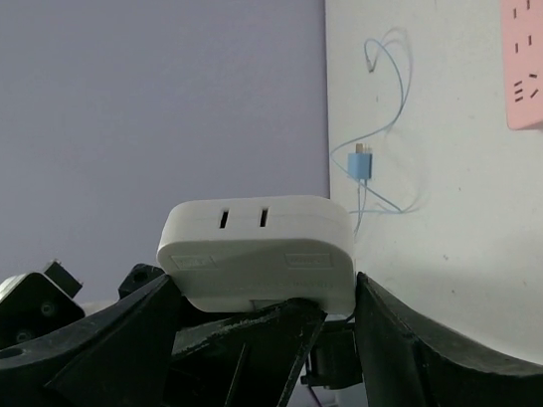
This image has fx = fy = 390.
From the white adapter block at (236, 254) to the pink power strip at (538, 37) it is 315 mm.
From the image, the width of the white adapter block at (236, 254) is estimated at 63 mm.
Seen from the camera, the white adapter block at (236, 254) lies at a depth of 123 mm.
